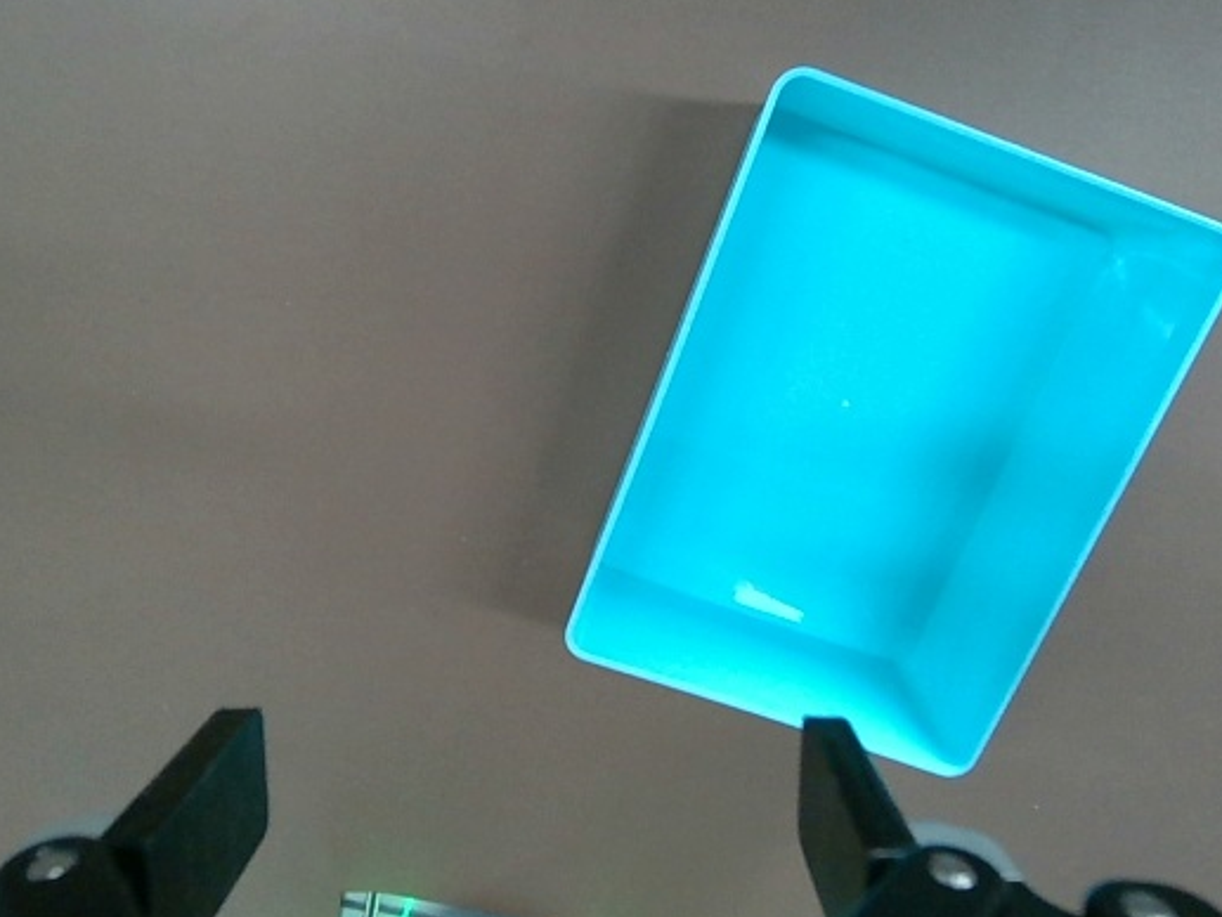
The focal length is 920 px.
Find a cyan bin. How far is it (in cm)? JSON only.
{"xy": [674, 466], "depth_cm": 57.0}
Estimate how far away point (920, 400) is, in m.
0.554
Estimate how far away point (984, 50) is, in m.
0.501
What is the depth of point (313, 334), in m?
0.556
